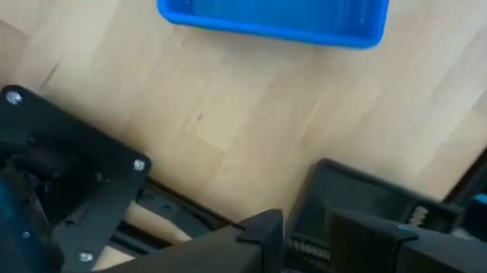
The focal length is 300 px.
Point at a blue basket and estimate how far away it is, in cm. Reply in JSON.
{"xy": [337, 22], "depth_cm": 27.1}
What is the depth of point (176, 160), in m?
0.295
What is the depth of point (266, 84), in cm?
28.4
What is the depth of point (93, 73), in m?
0.260
